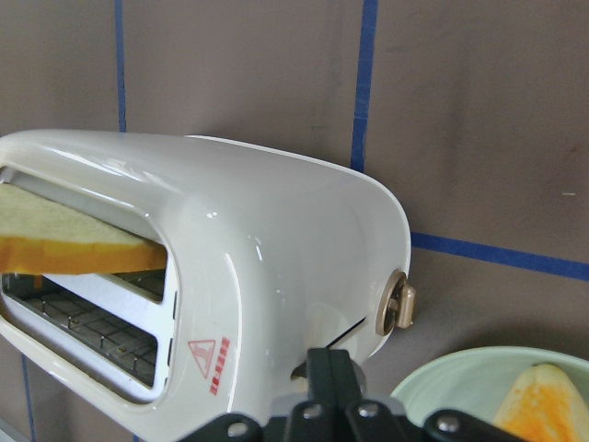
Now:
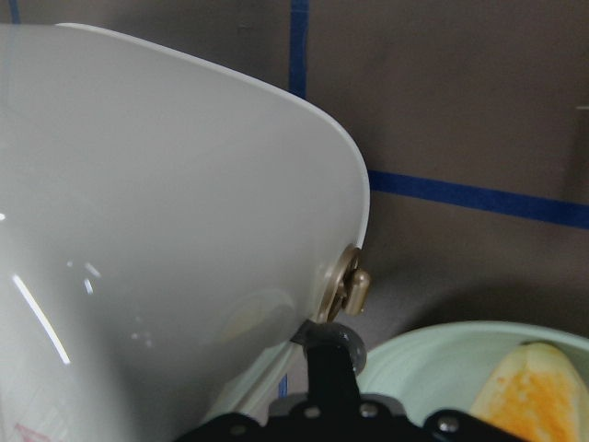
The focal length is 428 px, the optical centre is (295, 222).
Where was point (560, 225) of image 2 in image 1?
[556, 275]
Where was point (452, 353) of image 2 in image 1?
[479, 374]
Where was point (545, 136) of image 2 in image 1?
[542, 212]
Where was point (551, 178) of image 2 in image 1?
[548, 241]
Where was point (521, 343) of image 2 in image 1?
[532, 365]
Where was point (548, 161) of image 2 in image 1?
[545, 229]
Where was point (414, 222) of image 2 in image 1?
[447, 272]
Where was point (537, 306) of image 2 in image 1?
[542, 336]
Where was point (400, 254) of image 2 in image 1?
[436, 296]
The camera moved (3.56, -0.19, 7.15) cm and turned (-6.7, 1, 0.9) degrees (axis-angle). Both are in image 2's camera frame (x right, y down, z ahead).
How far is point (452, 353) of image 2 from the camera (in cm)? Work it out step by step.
Same point in image 1: (479, 374)
Lens distortion: small
Without the rotation = (479, 374) rotated by (6.7, -1, -0.9) degrees = (466, 316)
Disparity in y = 316 - 353 = -37 px
Pixels from centre = 316 - 222 = 94 px
Depth = (focal length * move down - pixels from centre * move ahead) / disparity = (428 * (-0.19) - 94 * 7.15) / (-37) = (-81.32 - 672.1) / (-37) = -753.42 / (-37) = 20.4 cm
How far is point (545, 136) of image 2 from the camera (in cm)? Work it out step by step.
Same point in image 1: (542, 212)
Lens distortion: small
Without the rotation = (542, 212) rotated by (6.7, -1, -0.9) degrees = (534, 158)
Disparity in y = 158 - 136 = 22 px
Pixels from centre = 158 - 222 = -64 px
Depth = (focal length * move down - pixels from centre * move ahead) / disparity = (428 * (-0.19) - (-64) * 7.15) / 22 = (-81.32 - (-457.6)) / 22 = 376.28 / 22 = 17.1 cm
